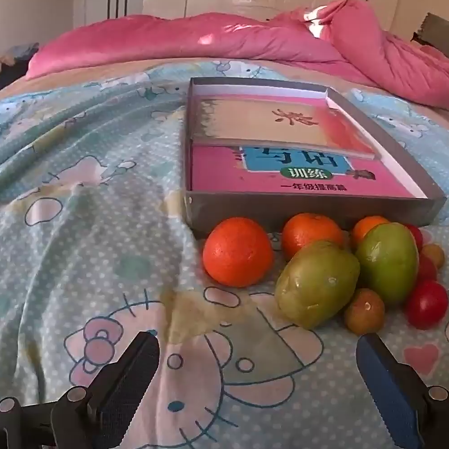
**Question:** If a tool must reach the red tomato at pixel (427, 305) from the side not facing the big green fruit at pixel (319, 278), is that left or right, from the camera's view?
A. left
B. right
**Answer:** B

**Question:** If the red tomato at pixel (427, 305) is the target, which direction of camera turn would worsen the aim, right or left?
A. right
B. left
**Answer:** B

